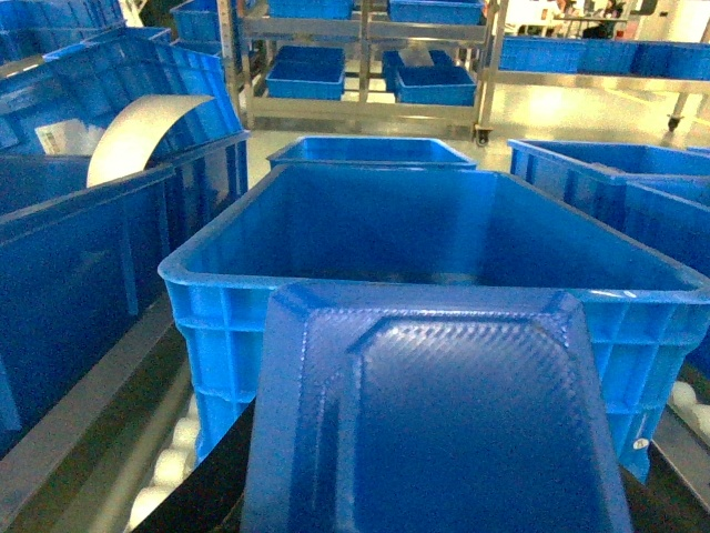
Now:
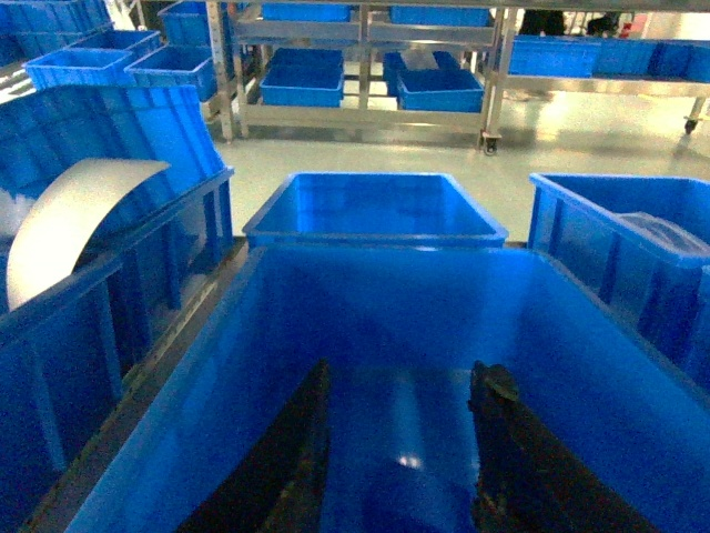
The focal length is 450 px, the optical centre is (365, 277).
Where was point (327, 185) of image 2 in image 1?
[332, 148]
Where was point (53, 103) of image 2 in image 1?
[123, 50]
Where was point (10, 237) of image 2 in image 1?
[85, 154]
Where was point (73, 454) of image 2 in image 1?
[142, 307]
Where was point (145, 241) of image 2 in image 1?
[187, 167]
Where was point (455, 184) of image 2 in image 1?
[442, 144]
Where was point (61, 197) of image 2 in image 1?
[132, 117]
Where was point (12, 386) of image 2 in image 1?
[111, 233]
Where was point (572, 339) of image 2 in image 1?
[521, 220]
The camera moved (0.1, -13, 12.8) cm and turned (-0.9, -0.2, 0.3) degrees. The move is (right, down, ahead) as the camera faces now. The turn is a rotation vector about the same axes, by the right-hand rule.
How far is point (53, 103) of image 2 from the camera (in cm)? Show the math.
Same point in image 1: (123, 50)
Lens distortion: small
Without the rotation = (123, 50) rotated by (0.9, 0.2, -0.3) degrees = (122, 43)
Parallax in x = 122 - 53 = 69 px
Pixels from centre = 122 - 365 = -243 px
Depth = (focal length × move right - pixels from centre × move ahead) / parallax = (450 × 0.1 - (-243) × 12.8) / 69 = (45 - (-3110.4)) / 69 = 3155.4 / 69 = 45.7 cm
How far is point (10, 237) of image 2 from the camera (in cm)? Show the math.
Same point in image 1: (85, 154)
Lens distortion: small
Without the rotation = (85, 154) rotated by (0.9, 0.2, -0.3) degrees = (85, 148)
Parallax in y = 148 - 237 = -89 px
Pixels from centre = 148 - 277 = -129 px
Depth = (focal length × move down - pixels from centre × move ahead) / parallax = (450 × (-13) - (-129) × 12.8) / (-89) = (-5850 - (-1651.2)) / (-89) = -4198.8 / (-89) = 47.2 cm
